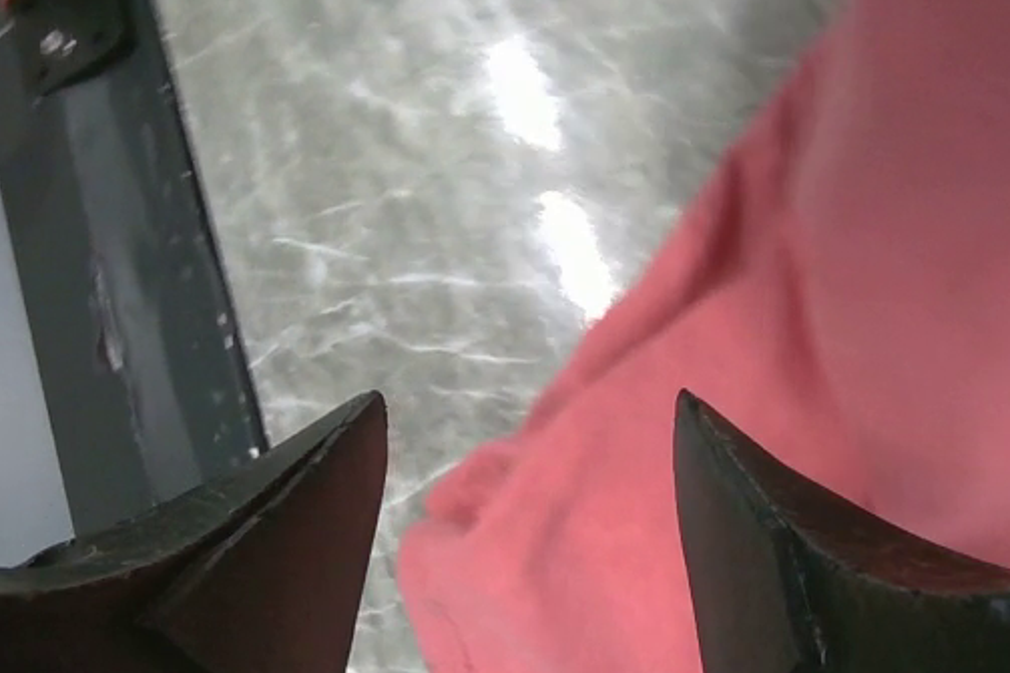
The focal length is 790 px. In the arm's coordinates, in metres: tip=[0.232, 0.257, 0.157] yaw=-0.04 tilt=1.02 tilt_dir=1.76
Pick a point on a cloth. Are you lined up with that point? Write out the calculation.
Cloth: pixel (920, 286)
Going straight down, the gripper lands at: (659, 409)
Gap right in the image ≈ 0.075 m
Gap up in the image ≈ 0.031 m
Image right, in the arm's axes = (cos(yaw), sin(yaw)) = (cos(-0.04), sin(-0.04)) = (0.999, -0.040)
Image up, in the arm's axes = (-sin(yaw), cos(yaw)) = (0.040, 0.999)
Move = gap right * image right + gap up * image up = 0.075 * (0.999, -0.040) + 0.031 * (0.040, 0.999) = (0.076, 0.028) m
Goal = tip + move = (0.232, 0.257) + (0.076, 0.028) = (0.308, 0.285) m
Distance to move = sqrt(0.076^2 + 0.028^2) = 0.081 m
Lined up (within 0.02 m)? 0.081 >= 0.02, so no
